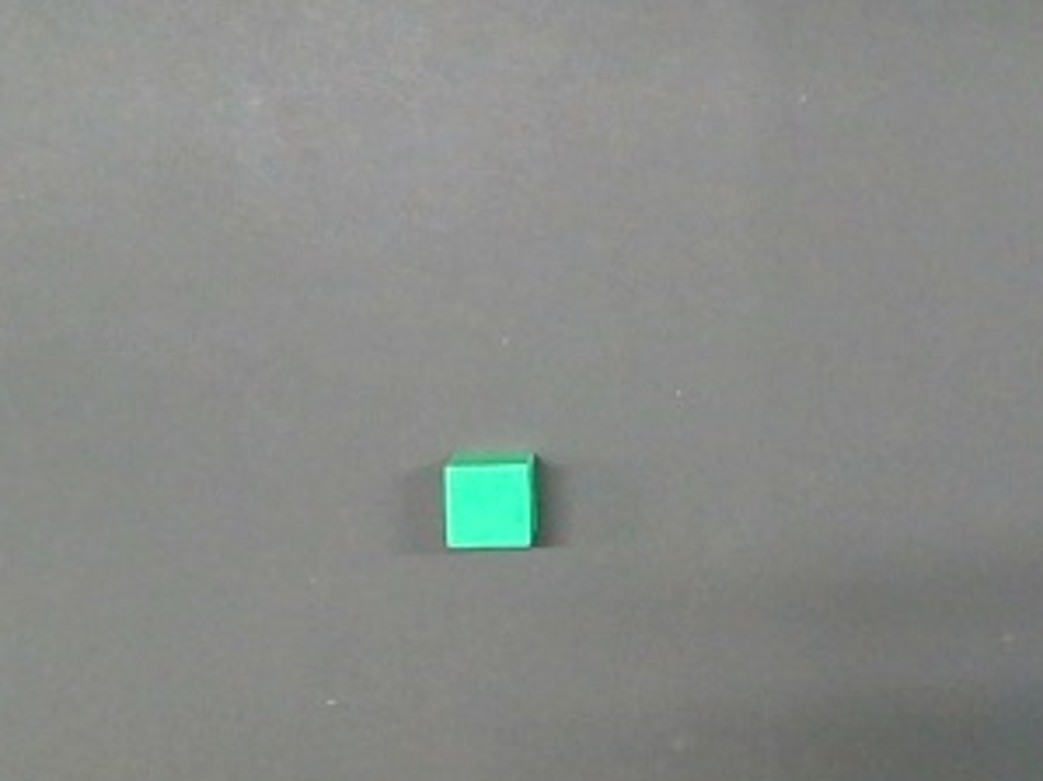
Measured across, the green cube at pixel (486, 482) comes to 4 cm.
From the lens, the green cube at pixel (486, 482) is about 57 cm away.
